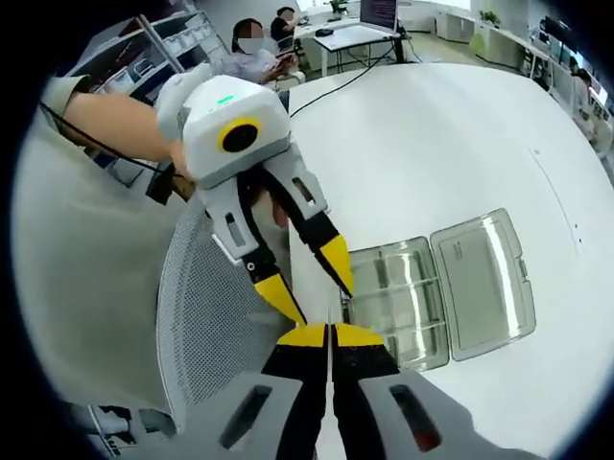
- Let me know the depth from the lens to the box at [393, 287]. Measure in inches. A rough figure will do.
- ~10 in
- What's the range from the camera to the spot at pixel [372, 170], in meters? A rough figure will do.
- ~0.34 m
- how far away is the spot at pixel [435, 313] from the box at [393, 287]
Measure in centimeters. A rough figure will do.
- ~7 cm
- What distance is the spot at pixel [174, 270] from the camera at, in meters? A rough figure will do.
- ~0.20 m
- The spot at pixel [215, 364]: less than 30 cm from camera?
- yes
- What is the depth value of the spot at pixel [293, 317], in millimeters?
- ~140 mm
